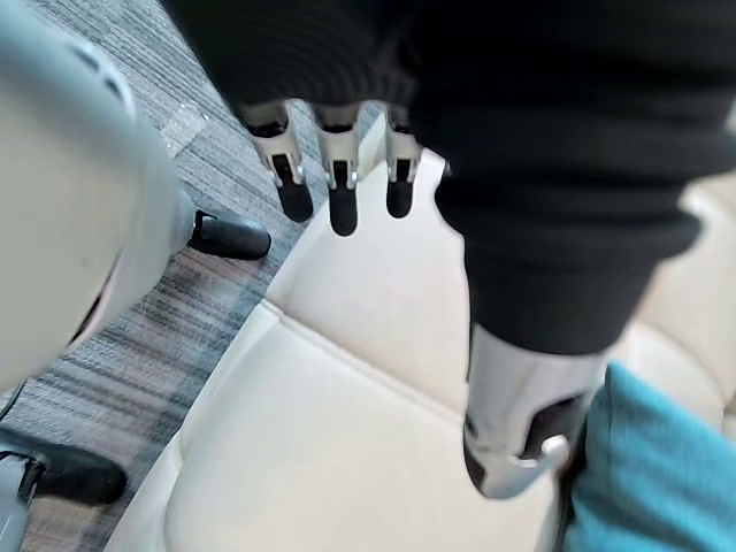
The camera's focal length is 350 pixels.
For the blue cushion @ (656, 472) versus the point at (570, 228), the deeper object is the blue cushion @ (656, 472).
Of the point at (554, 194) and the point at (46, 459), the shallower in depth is the point at (554, 194).
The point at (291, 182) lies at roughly 16.0 cm from the camera.
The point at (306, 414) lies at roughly 24.3 cm from the camera.
